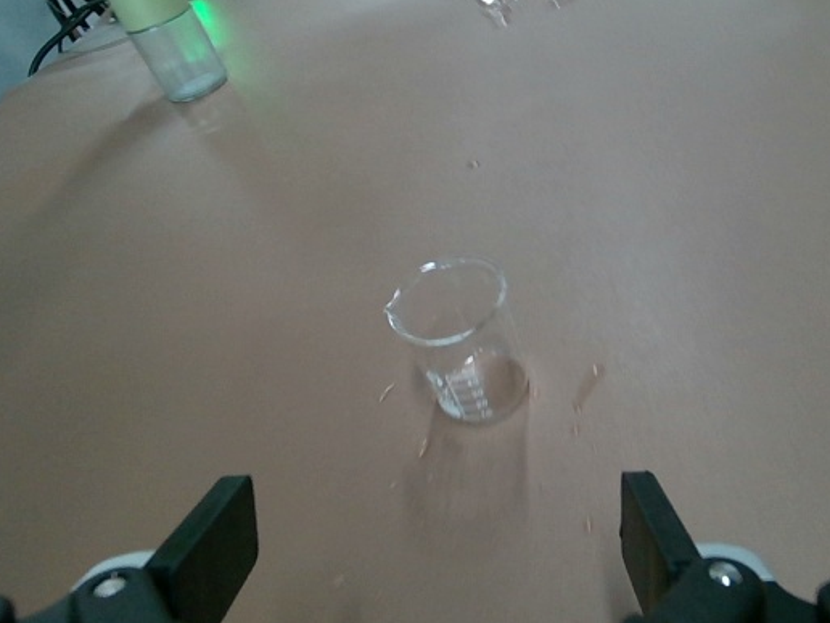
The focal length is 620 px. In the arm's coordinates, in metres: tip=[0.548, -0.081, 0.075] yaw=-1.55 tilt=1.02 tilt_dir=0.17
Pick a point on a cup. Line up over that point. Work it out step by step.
Cup: at (451, 314)
Where the gripper would land: (506, 607)
Gap right in the image: about -0.024 m
Gap up in the image: about 0.147 m
Image right, in the arm's axes = (cos(yaw), sin(yaw)) = (cos(-1.55), sin(-1.55)) = (0.021, -1.000)
Image up, in the arm's axes = (-sin(yaw), cos(yaw)) = (1.000, 0.021)
Move = gap right * image right + gap up * image up = -0.024 * (0.021, -1.000) + 0.147 * (1.000, 0.021) = (0.146, 0.027) m
Goal = tip + move = (0.548, -0.081) + (0.146, 0.027) = (0.694, -0.054) m
Length of the move = sqrt(0.146^2 + 0.027^2) = 0.148 m
Lined up before the move (within 0.02 m)? 0.148 >= 0.02, so no
